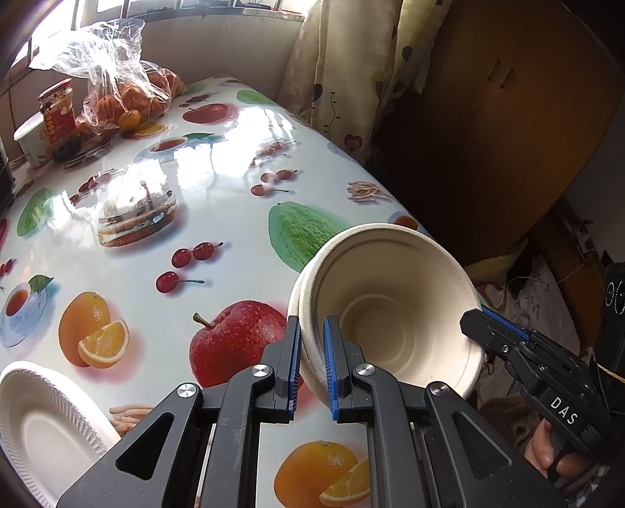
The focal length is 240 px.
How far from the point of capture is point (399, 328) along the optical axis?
0.174 meters

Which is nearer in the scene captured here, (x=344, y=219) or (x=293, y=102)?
(x=344, y=219)

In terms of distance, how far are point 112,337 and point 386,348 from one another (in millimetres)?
213

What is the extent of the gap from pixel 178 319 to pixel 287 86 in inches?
28.06

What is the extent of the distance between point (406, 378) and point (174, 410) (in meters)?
0.155

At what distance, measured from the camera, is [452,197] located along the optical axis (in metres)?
0.759

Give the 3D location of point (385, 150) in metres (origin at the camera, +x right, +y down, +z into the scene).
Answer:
(0.311, -0.468, 0.896)

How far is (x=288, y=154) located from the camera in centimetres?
29.8

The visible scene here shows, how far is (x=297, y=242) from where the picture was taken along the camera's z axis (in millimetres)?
226

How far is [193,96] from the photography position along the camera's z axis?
366 millimetres

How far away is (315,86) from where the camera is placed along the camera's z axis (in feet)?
1.377

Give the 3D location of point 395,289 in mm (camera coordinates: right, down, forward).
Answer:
(65, 21, 176)

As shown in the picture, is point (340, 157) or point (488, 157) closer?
point (340, 157)

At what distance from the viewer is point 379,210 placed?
0.902 feet

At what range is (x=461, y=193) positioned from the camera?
2.385 feet

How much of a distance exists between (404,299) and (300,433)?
0.126m

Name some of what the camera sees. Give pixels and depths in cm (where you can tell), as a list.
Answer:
- fruit-print table [219, 156]: 27.0 cm
- nested bowls [391, 309]: 17.8 cm
- white paper plate [43, 426]

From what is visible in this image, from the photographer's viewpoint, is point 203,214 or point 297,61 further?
point 297,61
